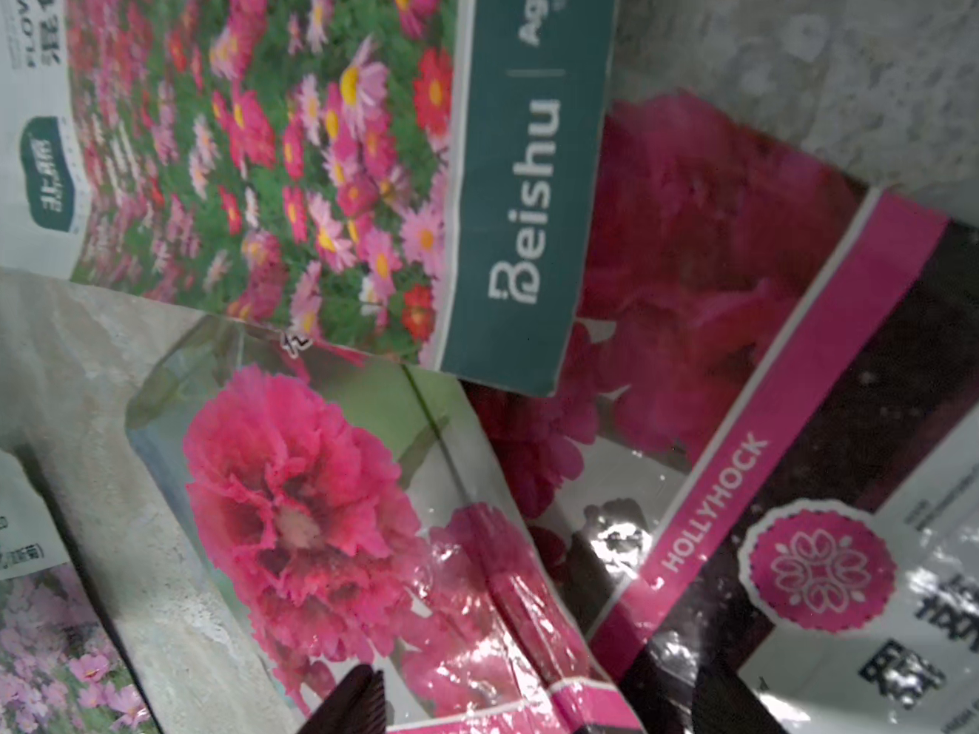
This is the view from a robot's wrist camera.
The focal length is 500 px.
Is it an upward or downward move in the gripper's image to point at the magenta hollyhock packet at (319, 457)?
Up.
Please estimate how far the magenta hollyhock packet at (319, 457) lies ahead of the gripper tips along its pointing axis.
Roughly 3.5 centimetres.
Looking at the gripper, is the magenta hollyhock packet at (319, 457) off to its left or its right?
Left.
